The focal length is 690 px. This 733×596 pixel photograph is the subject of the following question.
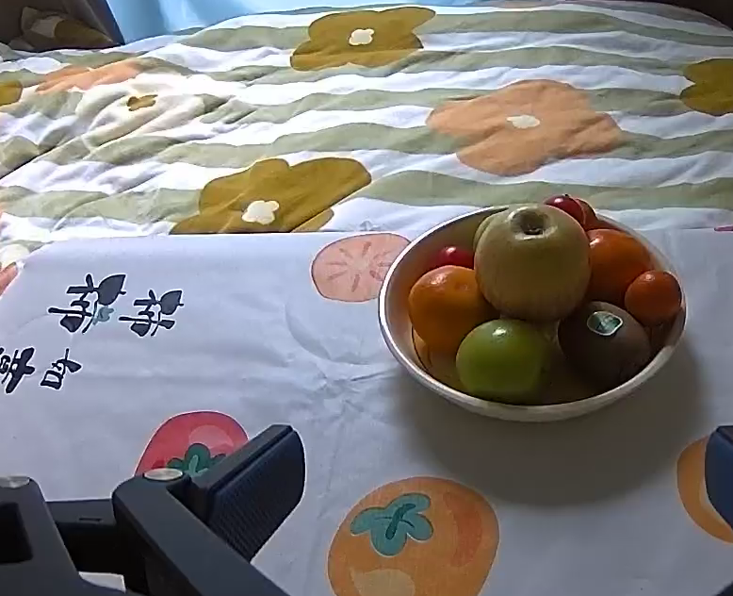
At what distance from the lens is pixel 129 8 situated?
1.78 metres

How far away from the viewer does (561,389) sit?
415mm

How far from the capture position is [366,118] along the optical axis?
1108 mm

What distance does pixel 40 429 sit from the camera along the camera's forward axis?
1.544 feet

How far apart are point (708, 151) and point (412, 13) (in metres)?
0.71

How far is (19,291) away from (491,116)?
74.6 cm

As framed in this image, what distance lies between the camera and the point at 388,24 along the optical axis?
1352 mm

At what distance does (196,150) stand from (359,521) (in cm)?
88.5

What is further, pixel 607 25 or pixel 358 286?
pixel 607 25

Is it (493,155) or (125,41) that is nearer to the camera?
(493,155)

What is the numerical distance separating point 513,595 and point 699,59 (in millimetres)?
1136

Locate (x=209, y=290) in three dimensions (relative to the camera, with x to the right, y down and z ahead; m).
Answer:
(-0.127, -0.005, 0.558)

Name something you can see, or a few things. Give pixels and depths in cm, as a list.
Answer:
- green apple [505, 359]: 39.3 cm
- bowl [533, 406]: 40.5 cm
- kiwi [606, 340]: 40.0 cm
- large yellowish apple [533, 263]: 39.8 cm

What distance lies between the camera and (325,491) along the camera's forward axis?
15.97 inches

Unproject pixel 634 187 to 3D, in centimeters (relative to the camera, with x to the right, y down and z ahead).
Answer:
(35.5, -14.8, 88.2)

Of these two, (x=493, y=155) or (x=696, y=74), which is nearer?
(x=493, y=155)

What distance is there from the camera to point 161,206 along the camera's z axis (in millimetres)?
1039

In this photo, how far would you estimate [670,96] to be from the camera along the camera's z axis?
1046 millimetres
